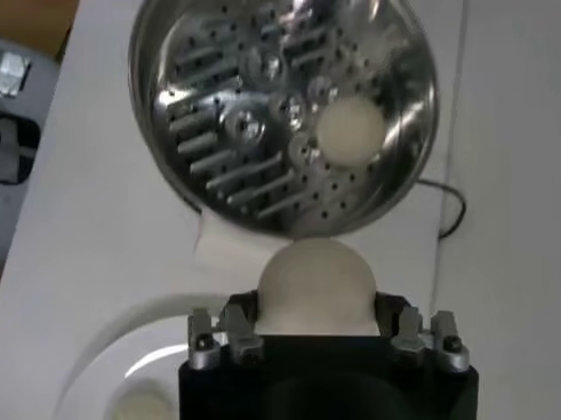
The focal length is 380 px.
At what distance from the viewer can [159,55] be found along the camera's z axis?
38.2 centimetres

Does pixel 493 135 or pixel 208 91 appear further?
pixel 493 135

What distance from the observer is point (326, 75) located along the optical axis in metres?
0.424

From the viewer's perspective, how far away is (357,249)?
56.4 cm

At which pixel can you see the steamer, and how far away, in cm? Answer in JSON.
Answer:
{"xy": [192, 93], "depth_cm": 39.3}

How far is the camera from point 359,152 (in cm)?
38.5

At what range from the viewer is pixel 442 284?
58.3 centimetres

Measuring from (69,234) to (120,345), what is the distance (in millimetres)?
157

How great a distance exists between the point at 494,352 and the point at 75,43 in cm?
77.8

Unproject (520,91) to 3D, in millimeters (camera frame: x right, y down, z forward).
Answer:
(433, -213, 652)

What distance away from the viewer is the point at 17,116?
0.949 m

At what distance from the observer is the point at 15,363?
46.5 cm

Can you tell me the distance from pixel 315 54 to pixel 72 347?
46.6 centimetres

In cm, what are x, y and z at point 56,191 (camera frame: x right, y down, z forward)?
(-29.1, -2.4, 49.7)

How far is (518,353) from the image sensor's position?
23.36 inches

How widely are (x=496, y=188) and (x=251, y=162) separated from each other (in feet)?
1.501

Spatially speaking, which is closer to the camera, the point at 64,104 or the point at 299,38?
the point at 299,38

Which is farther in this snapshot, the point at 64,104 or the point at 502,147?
the point at 502,147
